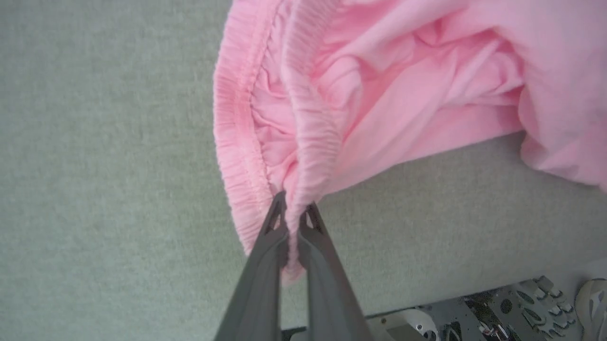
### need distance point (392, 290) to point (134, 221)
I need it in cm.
17.0 centimeters

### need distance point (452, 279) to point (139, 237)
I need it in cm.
20.8 centimeters

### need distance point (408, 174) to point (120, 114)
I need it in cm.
17.8 centimeters

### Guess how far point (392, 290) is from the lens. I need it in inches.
6.4 inches

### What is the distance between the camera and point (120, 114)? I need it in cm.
13.2 centimeters

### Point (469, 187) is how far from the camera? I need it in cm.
15.7 centimeters

